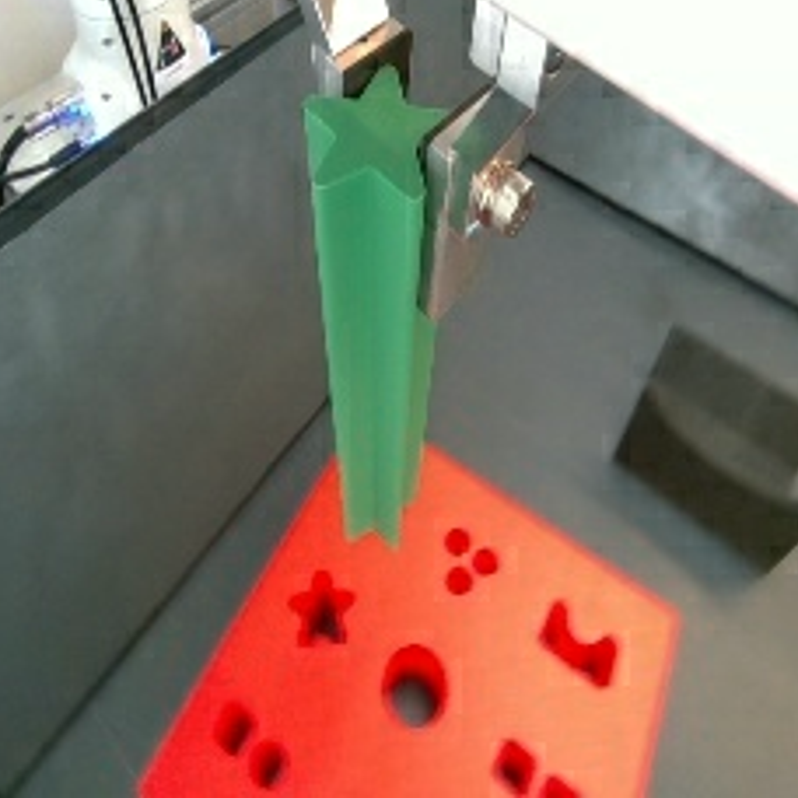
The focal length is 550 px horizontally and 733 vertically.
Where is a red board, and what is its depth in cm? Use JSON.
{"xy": [523, 663], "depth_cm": 32.4}
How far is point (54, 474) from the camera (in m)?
0.354
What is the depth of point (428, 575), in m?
0.351
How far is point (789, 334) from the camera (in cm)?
50.8
